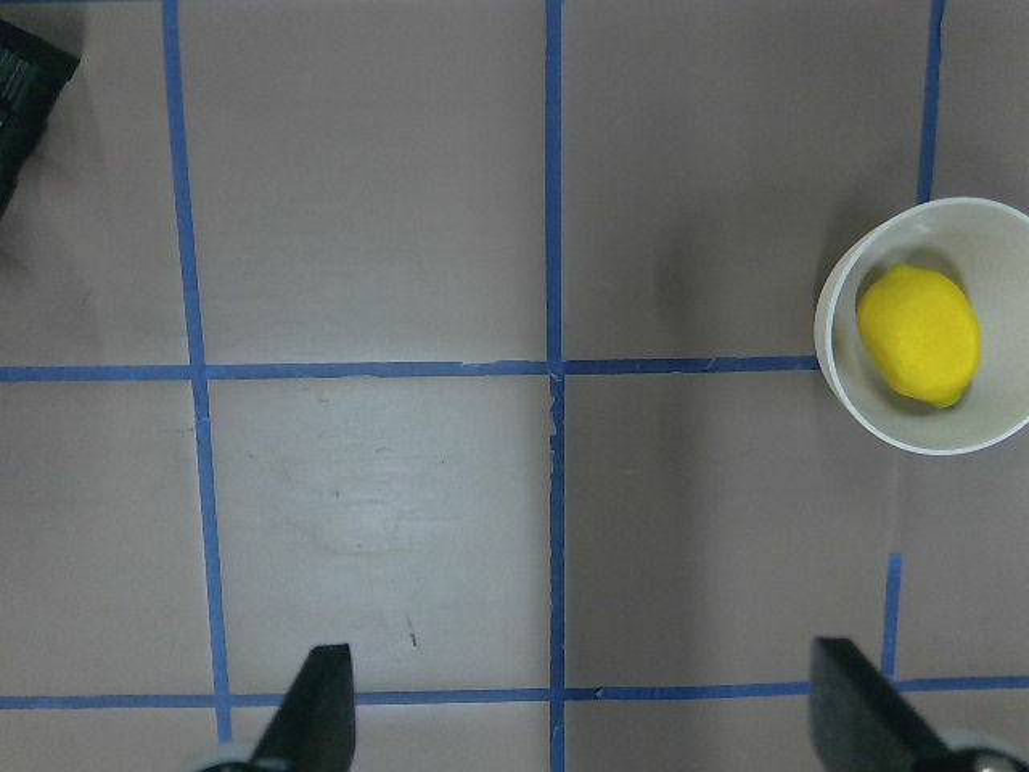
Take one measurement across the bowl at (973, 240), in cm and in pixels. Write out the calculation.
True size ≈ 14.5 cm
Endpoints: (922, 205), (922, 452)
Size in pixels = 452 − 205 = 247 px
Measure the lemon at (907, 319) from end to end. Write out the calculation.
True size ≈ 8.2 cm
Endpoints: (872, 285), (969, 381)
Size in pixels = √((969 − 872)² + (381 − 285)²) = 136 px
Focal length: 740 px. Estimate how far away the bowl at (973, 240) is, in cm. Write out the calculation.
Distance from the camera = focal length × true size ÷ size in pixels = 740 × 14.5 ÷ 247 = 43.4 cm
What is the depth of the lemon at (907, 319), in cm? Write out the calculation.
Distance from the camera = focal length × true size ÷ size in pixels = 740 × 8.2 ÷ 136 = 44.6 cm
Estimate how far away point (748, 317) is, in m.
0.499
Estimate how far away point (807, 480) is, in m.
0.518
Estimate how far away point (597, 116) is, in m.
0.475
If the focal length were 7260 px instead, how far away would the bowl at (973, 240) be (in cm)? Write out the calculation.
Distance from the camera = focal length × true size ÷ size in pixels = 7260 × 14.5 ÷ 247 = 426.2 cm
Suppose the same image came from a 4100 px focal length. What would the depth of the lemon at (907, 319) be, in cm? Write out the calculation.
Distance from the camera = focal length × true size ÷ size in pixels = 4100 × 8.2 ÷ 136 = 247.2 cm
